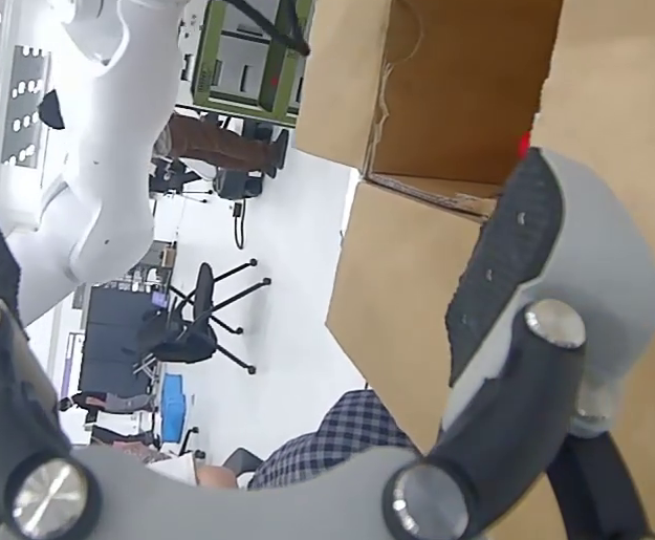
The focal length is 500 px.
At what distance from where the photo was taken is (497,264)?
0.097m

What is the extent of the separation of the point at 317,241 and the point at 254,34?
1.133 metres

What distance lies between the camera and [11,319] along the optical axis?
0.081 meters

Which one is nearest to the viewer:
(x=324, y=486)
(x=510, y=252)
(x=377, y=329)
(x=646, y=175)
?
(x=324, y=486)

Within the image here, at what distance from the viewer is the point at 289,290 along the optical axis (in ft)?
9.641

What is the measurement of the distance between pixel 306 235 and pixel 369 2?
2419 mm

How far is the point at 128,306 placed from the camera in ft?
14.393

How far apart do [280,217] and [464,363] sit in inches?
123.12

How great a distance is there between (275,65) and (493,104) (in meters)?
1.668

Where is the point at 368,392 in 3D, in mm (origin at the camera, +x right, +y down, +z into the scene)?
(55, 187, 847)

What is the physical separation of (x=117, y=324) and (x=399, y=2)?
457.3 centimetres

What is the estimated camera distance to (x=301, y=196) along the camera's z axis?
289.3 cm

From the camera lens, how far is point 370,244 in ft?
1.184

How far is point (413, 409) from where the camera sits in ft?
0.983

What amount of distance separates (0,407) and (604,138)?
196mm

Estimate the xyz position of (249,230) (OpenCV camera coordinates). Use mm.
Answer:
(-608, -287, 3734)

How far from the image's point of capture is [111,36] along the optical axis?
0.275 meters

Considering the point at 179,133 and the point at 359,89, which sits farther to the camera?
the point at 179,133

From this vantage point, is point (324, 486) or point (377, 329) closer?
point (324, 486)

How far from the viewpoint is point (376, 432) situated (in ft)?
2.590

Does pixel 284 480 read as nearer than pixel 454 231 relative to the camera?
No

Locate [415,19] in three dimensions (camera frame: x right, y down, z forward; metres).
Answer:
(0.067, -0.188, 0.361)

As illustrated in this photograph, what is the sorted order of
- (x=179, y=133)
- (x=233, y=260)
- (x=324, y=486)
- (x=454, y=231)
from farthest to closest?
(x=233, y=260) > (x=179, y=133) > (x=454, y=231) > (x=324, y=486)
